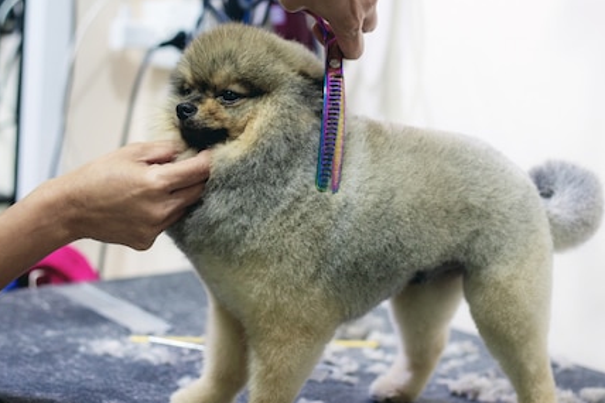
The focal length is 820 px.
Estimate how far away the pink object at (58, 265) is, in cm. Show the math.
Endpoints: (26, 277), (97, 271)
Real span ≈ 13.2 cm
Span in the image = √((97 - 26)² + (277 - 271)²) = 71 px
Depth = focal length × real span / span in the image = 820 × 13.2 / 71 = 152.5 cm
